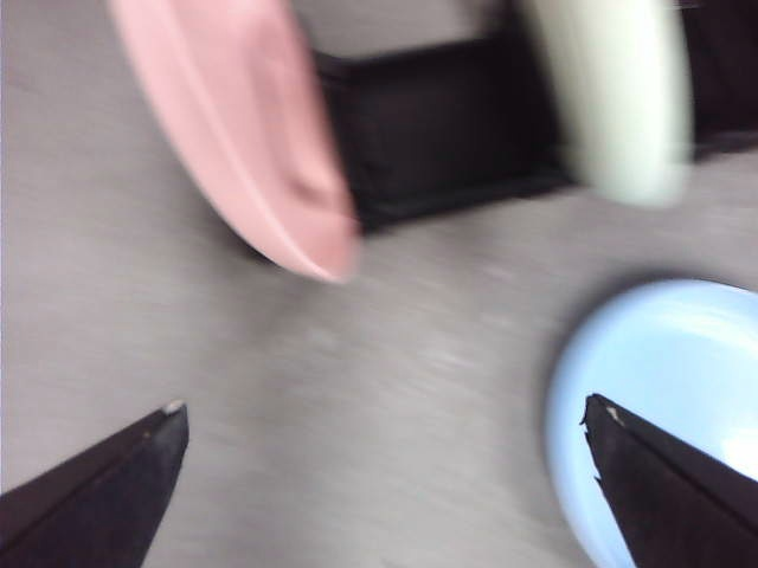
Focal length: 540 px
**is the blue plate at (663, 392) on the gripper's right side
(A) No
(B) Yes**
B

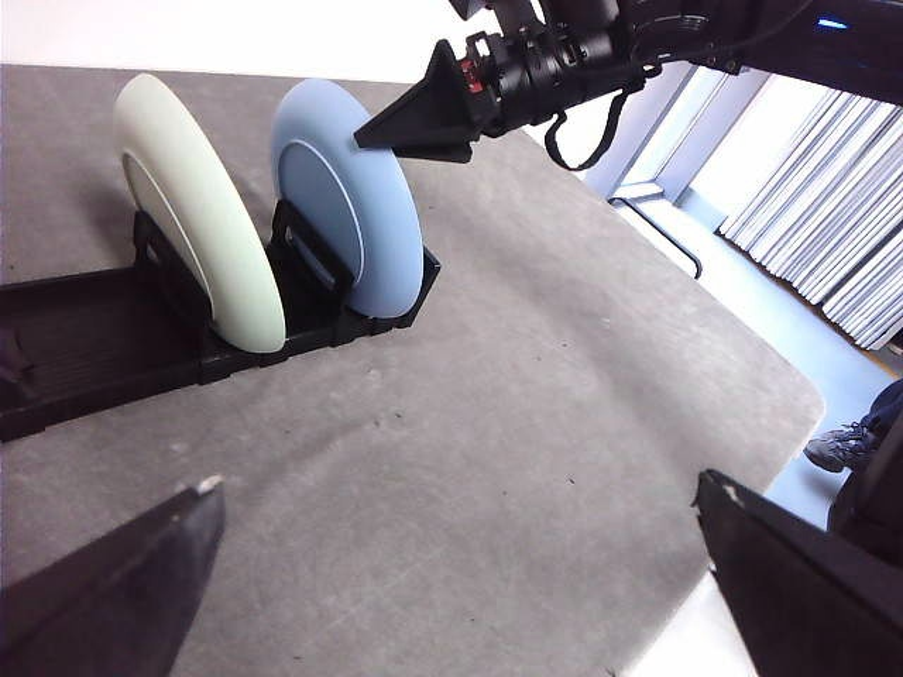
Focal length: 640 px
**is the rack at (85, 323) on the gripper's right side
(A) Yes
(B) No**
B

